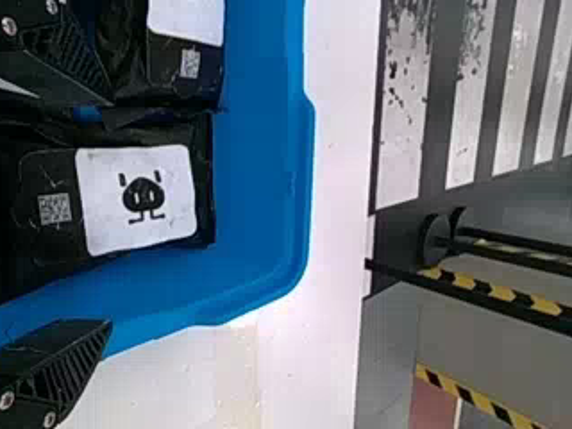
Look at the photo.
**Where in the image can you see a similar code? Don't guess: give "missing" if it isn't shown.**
(192,61)

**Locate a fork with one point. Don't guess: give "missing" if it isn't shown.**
missing

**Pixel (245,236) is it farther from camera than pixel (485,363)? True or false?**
false

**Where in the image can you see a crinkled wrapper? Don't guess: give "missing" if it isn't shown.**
(185,95)

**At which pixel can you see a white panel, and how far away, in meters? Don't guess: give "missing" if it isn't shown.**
(185,20), 0.196 m

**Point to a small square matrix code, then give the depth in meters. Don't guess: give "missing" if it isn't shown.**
(52,208), 0.177 m

